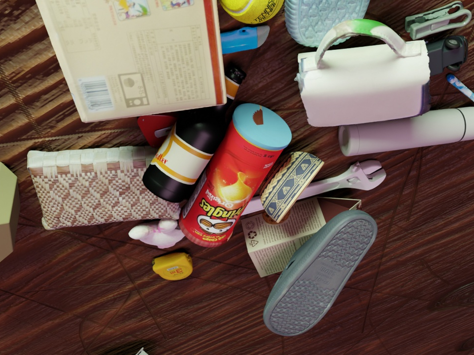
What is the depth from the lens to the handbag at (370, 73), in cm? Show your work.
Edge pixels: (295, 78), (429, 78)
Actual size across the view ~ 15.1 cm
Size in pixels = 429 - 295 = 134 px
Focal length ~ 450 px
Depth = focal length * actual size / size in pixels = 450 * 15.1 / 134 = 50.7 cm
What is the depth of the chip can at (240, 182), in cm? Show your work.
Edge pixels: (272, 111), (189, 240)
Actual size across the view ~ 21.6 cm
Size in pixels = sqrt((272 - 189)**2 + (240 - 111)**2) = 153 px
Depth = focal length * actual size / size in pixels = 450 * 21.6 / 153 = 63.5 cm
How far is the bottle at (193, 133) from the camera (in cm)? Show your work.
Edge pixels: (239, 67), (159, 198)
Actual size across the view ~ 18.8 cm
Size in pixels = sqrt((239 - 159)**2 + (198 - 67)**2) = 153 px
Depth = focal length * actual size / size in pixels = 450 * 18.8 / 153 = 55.3 cm
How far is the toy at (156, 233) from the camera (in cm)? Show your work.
Edge pixels: (133, 239), (180, 229)
Actual size across the view ~ 7.7 cm
Size in pixels = sqrt((180 - 133)**2 + (239 - 229)**2) = 48 px
Depth = focal length * actual size / size in pixels = 450 * 7.7 / 48 = 72.2 cm
